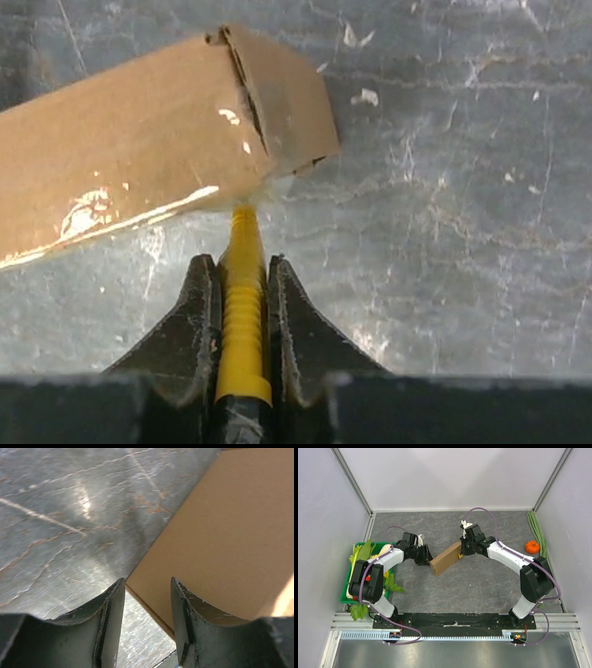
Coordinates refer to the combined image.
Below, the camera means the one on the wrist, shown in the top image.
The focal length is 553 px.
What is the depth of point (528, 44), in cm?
20.8
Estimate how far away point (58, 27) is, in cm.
24.8
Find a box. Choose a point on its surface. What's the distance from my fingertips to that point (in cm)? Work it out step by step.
Where the fingertips would meet: at (247, 273), depth: about 14.9 cm
Box: at (75, 176), depth: about 11.4 cm
Ahead = object depth - fingertip depth = 11.4 - 14.9 = -3.5 cm
Right of the fingertips: about -3.5 cm
Down from the fingertips: about -2.4 cm
Distance = sqrt(ahead^2 + right^2 + down^2) = sqrt((-3.5)^2 + (-3.5)^2 + (-2.4)^2) = 5.5 cm
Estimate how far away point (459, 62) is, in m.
0.215
